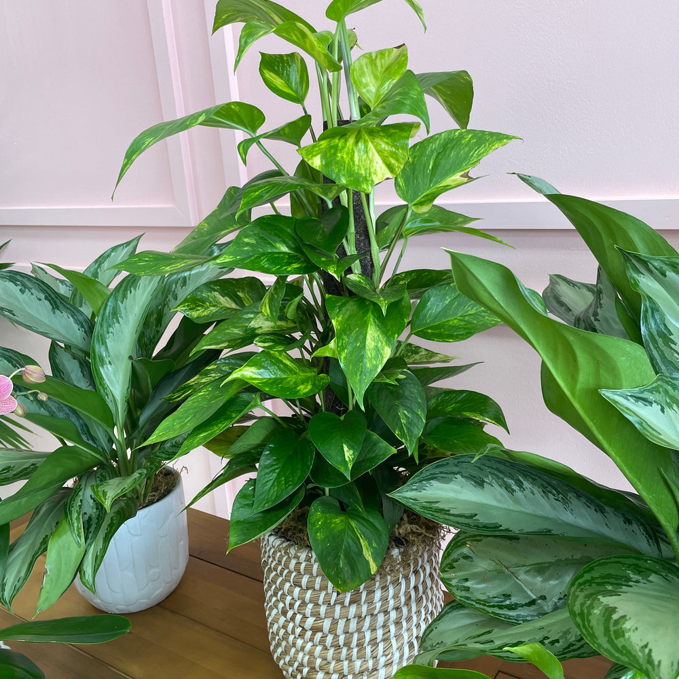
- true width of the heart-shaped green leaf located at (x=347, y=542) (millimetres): 82
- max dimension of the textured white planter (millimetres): 198
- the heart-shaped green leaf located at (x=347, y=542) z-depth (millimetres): 1006
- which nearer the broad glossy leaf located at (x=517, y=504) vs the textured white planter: broad glossy leaf
